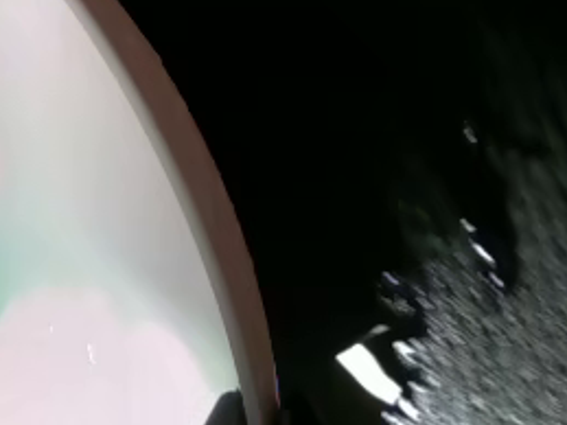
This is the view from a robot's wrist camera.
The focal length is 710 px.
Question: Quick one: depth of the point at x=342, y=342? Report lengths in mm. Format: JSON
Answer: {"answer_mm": 197}

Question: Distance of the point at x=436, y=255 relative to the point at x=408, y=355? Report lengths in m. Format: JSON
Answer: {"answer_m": 0.029}

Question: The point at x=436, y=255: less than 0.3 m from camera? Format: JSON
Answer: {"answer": true}

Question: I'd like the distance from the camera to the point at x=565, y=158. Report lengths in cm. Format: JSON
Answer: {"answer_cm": 16.6}

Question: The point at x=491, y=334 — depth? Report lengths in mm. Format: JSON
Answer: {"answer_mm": 181}

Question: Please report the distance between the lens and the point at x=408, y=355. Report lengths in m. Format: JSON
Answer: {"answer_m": 0.191}

